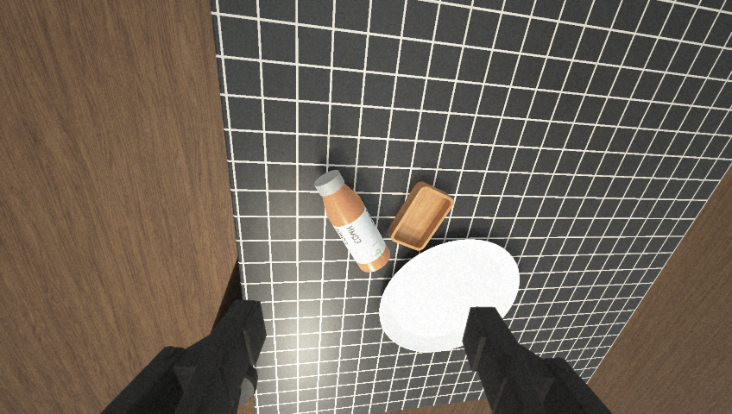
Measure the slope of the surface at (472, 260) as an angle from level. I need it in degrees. 0
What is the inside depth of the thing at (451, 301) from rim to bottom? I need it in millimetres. 12
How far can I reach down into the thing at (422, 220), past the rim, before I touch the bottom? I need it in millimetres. 13
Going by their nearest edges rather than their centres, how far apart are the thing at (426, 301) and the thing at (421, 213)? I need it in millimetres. 5
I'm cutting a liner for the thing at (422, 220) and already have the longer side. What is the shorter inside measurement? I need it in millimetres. 44
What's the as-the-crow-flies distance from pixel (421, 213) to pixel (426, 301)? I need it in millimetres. 154
